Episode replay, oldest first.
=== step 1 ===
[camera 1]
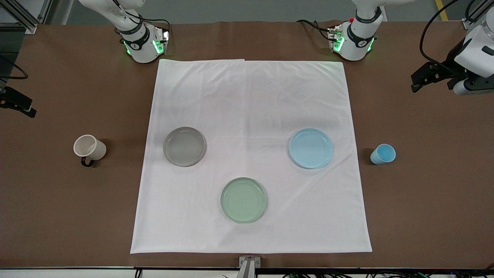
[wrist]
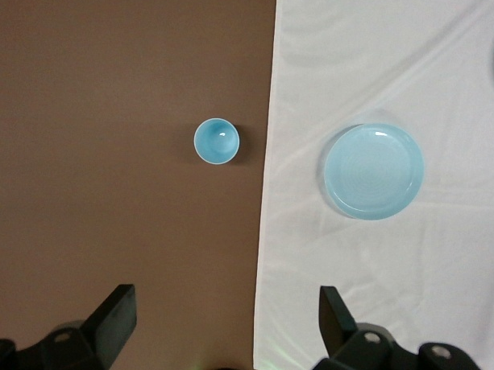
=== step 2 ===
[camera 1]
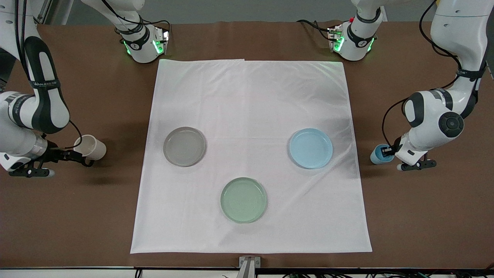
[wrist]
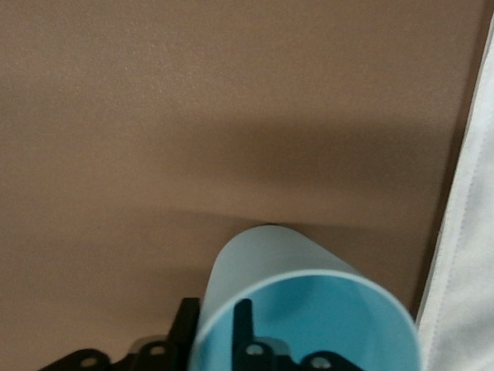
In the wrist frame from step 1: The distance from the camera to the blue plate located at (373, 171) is 595 mm.
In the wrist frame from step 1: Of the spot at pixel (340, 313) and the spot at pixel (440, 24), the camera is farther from the spot at pixel (440, 24).
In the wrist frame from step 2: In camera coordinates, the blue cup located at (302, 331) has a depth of 198 mm.
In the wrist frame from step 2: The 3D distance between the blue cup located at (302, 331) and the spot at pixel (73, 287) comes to 124 mm.
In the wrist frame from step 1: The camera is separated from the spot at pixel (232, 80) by 584 mm.
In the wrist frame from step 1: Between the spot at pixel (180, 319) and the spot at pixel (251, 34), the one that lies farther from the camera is the spot at pixel (180, 319).
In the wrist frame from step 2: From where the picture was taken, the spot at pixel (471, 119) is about 190 mm away.
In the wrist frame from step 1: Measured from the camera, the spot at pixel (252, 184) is 617 mm away.
